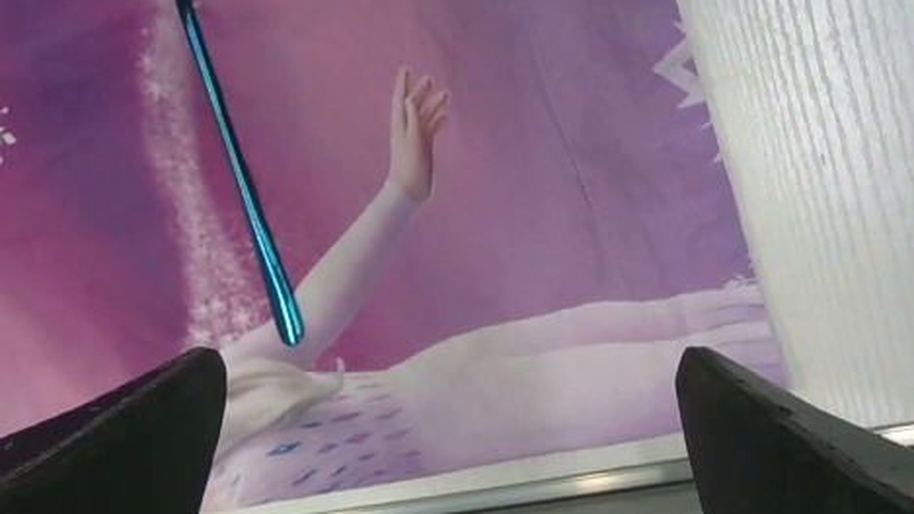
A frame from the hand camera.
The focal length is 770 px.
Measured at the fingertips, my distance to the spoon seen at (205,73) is 17.3 centimetres.
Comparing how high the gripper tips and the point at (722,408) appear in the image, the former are higher.
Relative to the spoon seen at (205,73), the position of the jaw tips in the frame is lower.
